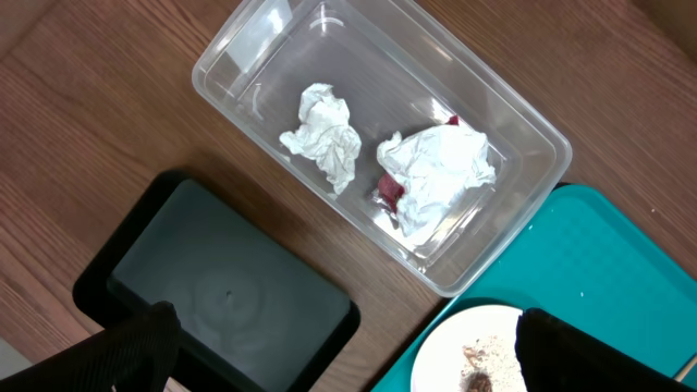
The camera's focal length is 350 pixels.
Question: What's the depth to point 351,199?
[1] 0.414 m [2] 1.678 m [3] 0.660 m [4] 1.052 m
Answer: [1] 0.414 m

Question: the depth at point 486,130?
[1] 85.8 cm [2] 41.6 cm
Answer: [2] 41.6 cm

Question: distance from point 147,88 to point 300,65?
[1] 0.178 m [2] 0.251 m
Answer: [1] 0.178 m

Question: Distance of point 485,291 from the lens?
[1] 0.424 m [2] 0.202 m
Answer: [1] 0.424 m

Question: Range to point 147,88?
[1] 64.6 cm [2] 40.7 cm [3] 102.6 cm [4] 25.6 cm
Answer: [2] 40.7 cm

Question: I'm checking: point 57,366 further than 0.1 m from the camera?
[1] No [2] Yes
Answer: [1] No

